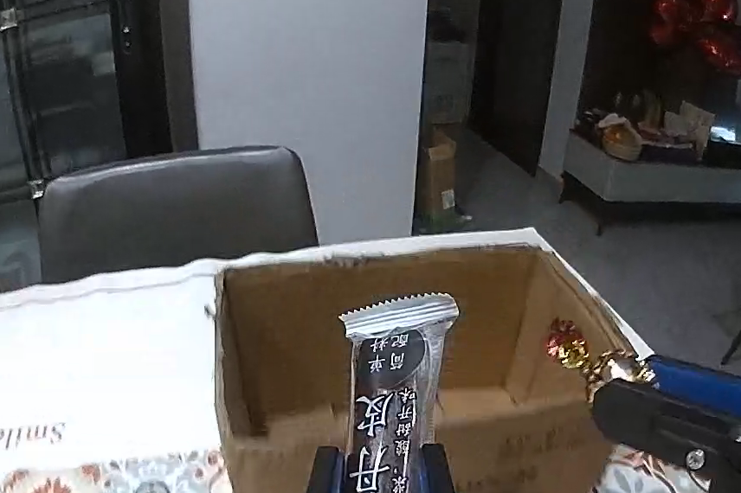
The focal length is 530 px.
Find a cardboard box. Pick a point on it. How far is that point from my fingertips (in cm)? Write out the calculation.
Where the fingertips would meet: at (376, 465), depth: about 13.1 cm
Cardboard box: at (439, 150), depth: about 148.0 cm
Forward = object depth - fingertip depth = 148.0 - 13.1 = 134.9 cm
Right of the fingertips: about 17.8 cm
Down from the fingertips: about -54.6 cm
Distance = sqrt(forward^2 + right^2 + down^2) = sqrt(134.9^2 + 17.8^2 + (-54.6)^2) = 146.6 cm
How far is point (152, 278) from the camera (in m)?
0.60
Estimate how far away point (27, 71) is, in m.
1.07
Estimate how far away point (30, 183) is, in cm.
126.0
